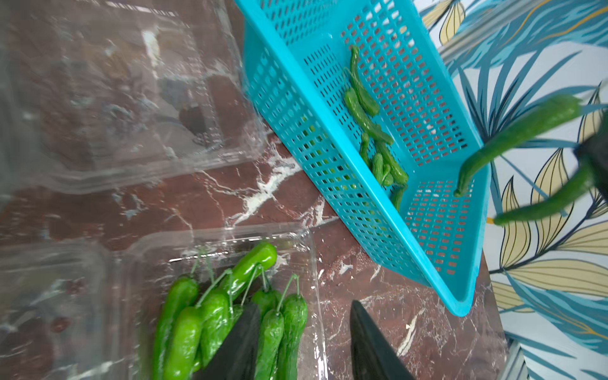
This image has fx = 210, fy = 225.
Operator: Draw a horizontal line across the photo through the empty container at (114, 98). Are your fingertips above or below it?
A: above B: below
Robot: B: below
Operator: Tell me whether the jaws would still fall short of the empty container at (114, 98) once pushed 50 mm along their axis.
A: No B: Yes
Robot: B: Yes
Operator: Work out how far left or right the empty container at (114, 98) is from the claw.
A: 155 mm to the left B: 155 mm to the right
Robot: A: 155 mm to the left
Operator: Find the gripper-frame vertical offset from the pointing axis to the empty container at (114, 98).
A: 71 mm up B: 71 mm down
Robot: A: 71 mm up
